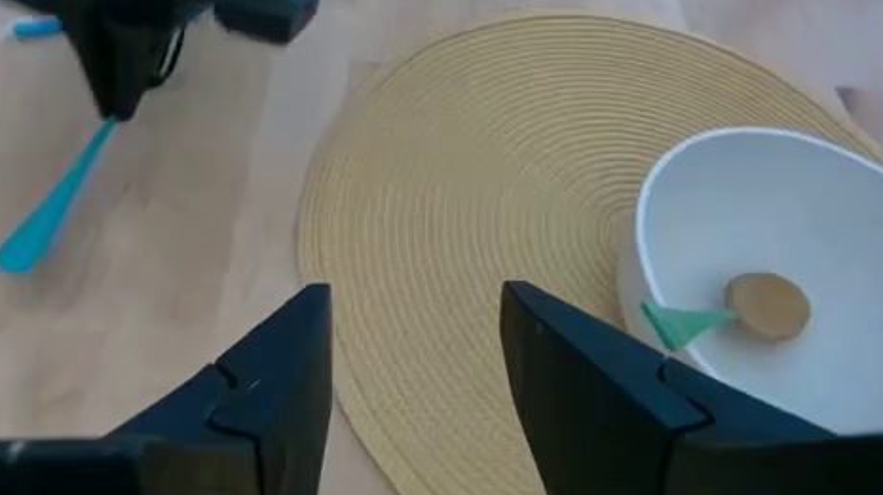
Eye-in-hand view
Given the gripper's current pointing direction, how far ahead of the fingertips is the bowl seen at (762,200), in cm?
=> 18.5 centimeters.
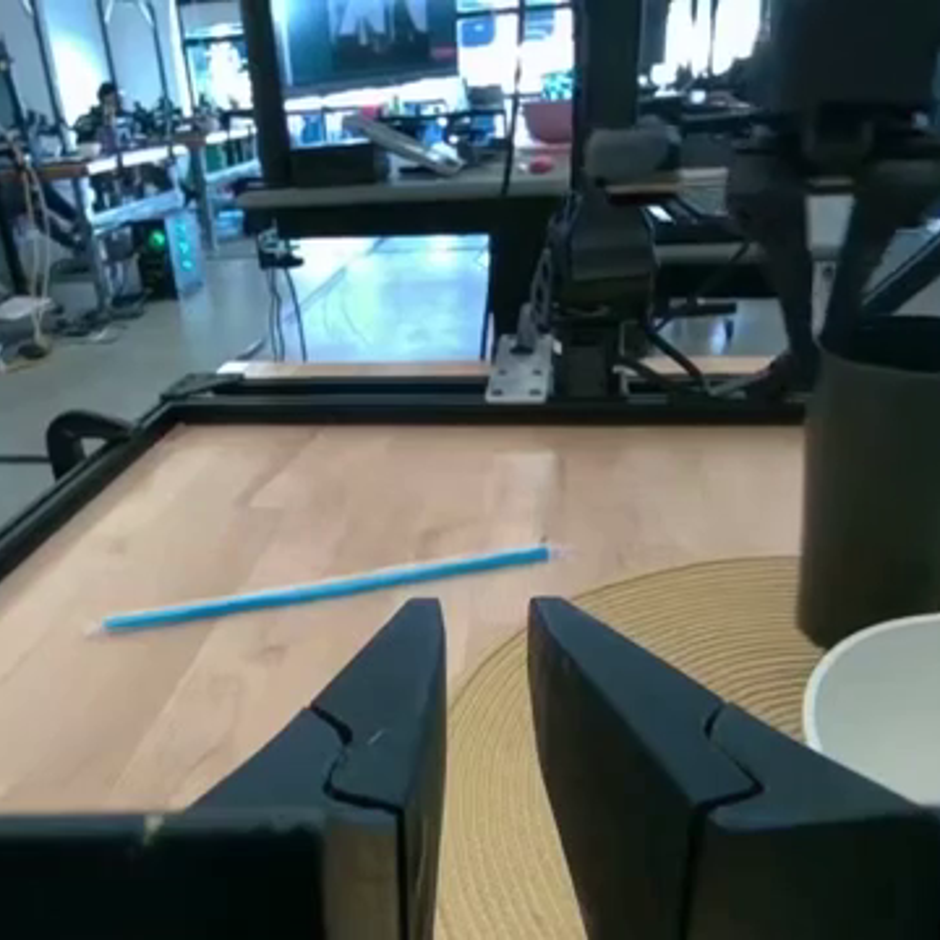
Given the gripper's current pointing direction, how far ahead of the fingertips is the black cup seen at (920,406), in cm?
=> 20.0 centimeters.
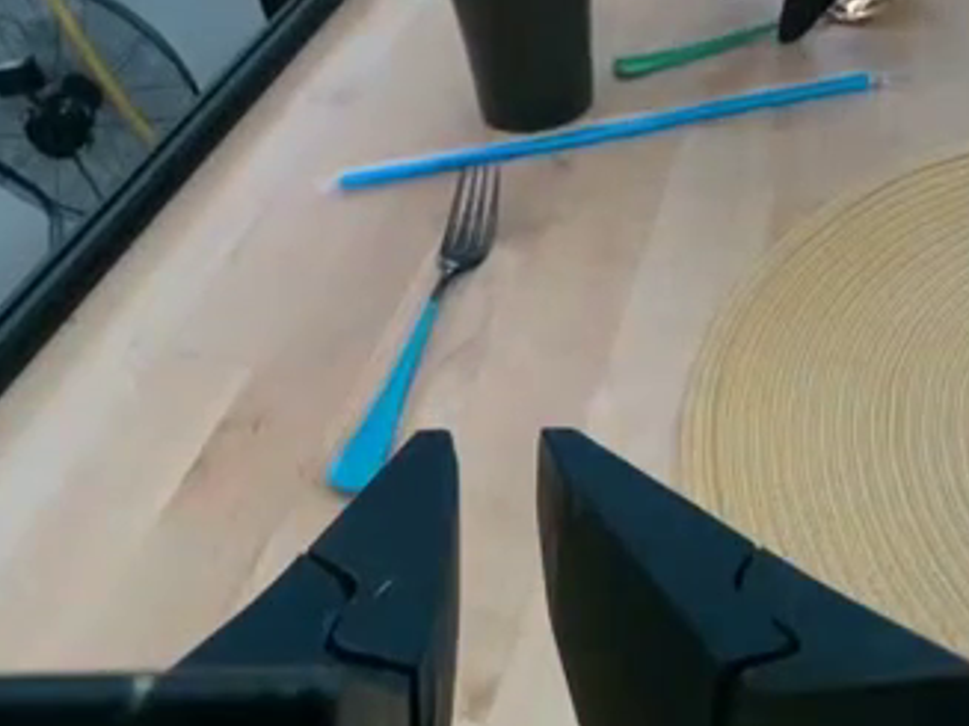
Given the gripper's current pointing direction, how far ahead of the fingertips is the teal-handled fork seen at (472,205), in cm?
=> 34.7 centimeters.
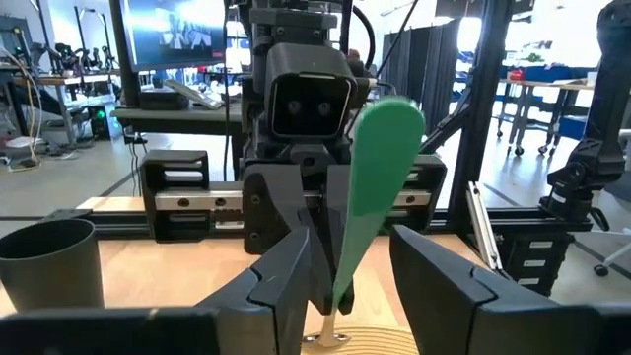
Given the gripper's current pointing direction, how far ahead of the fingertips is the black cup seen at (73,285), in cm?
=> 14.9 centimeters.
